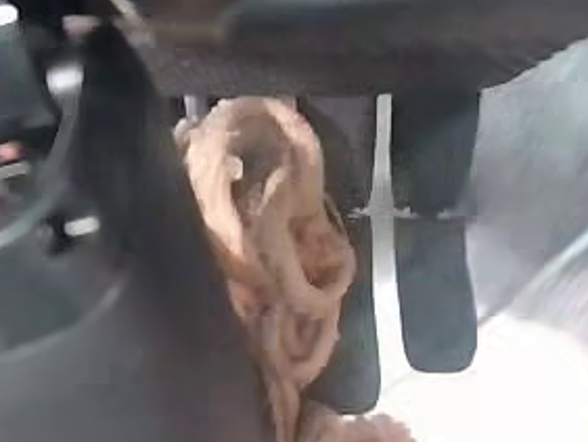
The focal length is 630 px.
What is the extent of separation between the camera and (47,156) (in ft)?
0.206

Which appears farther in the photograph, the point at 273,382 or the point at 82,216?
the point at 273,382

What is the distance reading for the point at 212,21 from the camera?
0.065 m

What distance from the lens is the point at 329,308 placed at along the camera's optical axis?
0.377 feet

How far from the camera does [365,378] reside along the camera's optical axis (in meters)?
0.124

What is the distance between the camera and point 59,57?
63 mm

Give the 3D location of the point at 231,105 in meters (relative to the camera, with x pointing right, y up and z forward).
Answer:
(-0.011, 0.020, 0.113)

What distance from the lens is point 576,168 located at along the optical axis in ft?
1.975

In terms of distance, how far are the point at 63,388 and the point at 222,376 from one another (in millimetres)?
22

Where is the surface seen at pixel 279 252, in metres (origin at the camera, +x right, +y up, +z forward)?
(-0.003, -0.006, 0.110)

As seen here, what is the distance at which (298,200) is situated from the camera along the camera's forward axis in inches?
4.49

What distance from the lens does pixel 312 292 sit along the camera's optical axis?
113 mm

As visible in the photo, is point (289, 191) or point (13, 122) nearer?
point (13, 122)

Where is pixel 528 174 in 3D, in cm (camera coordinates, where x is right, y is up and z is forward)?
(23.0, 4.4, 63.6)

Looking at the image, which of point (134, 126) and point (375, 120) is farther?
point (375, 120)

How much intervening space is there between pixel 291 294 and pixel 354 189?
1.13 inches

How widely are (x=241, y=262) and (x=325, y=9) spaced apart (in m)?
0.052

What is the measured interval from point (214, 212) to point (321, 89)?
1.05 inches

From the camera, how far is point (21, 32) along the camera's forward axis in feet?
0.195

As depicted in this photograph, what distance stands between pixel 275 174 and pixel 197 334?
41 mm
